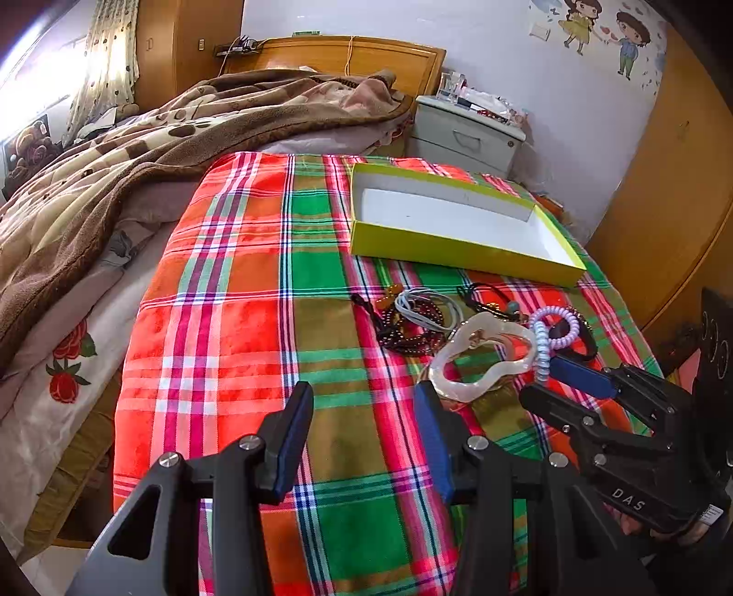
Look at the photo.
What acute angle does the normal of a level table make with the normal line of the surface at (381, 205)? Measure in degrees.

1 deg

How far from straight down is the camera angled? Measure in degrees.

43 deg

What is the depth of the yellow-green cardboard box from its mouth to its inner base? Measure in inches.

1 inch

